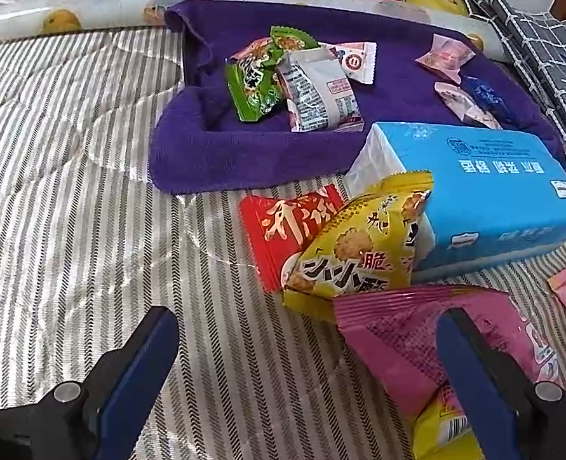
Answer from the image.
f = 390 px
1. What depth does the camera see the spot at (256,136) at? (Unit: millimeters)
219 millimeters
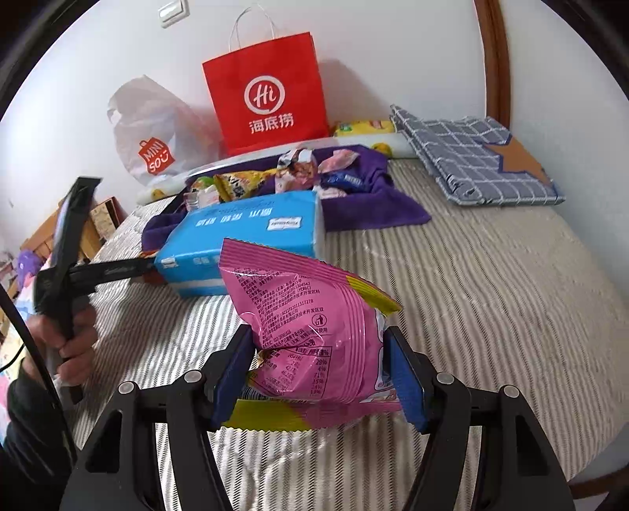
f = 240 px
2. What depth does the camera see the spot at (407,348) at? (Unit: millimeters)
91 millimeters
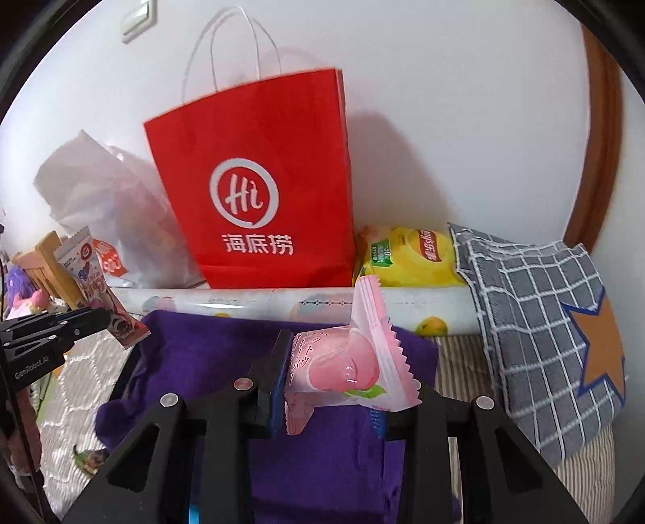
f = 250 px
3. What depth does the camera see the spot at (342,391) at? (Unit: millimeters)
80 millimeters
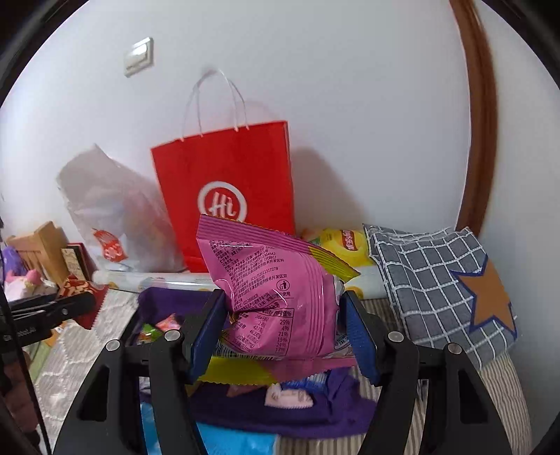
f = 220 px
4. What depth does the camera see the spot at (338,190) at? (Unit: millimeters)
439 millimeters
